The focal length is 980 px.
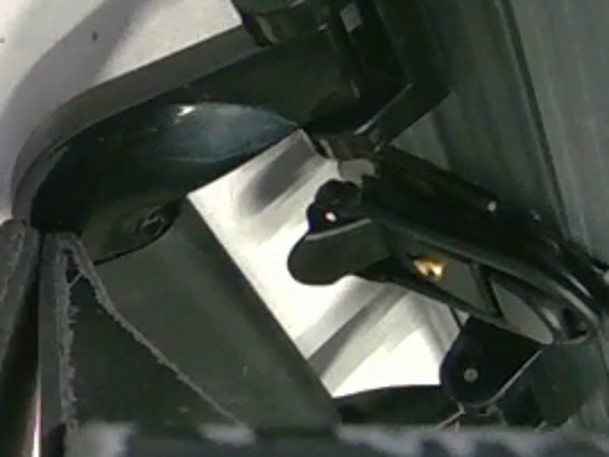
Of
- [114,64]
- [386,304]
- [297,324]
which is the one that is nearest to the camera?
[114,64]

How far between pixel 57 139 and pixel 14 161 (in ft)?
0.047

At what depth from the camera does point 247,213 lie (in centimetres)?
20.2

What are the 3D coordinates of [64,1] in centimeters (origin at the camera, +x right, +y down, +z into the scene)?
(-3.7, -3.5, 14.7)

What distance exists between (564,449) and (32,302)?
9.7 cm

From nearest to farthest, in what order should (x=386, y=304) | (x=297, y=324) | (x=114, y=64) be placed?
(x=114, y=64) < (x=297, y=324) < (x=386, y=304)

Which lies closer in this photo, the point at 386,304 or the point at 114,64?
the point at 114,64

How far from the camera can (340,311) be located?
0.812 ft

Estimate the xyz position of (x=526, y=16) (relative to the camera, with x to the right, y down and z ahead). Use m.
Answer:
(0.026, -0.026, 0.124)

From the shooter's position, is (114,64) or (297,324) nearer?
(114,64)

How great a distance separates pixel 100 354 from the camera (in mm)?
92

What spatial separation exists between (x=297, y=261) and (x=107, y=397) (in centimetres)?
11.0

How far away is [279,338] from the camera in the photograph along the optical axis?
0.639ft

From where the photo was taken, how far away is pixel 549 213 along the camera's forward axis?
16.3cm

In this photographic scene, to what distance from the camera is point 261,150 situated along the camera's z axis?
142 mm

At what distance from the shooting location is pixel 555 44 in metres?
0.125

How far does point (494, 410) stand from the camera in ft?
0.750

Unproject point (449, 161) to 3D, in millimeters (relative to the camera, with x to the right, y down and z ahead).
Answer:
(23, -12, 173)

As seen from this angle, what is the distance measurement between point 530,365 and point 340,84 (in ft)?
0.337

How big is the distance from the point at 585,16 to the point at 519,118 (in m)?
0.028

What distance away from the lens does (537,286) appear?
0.173 m

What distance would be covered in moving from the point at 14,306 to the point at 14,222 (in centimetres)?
3.2
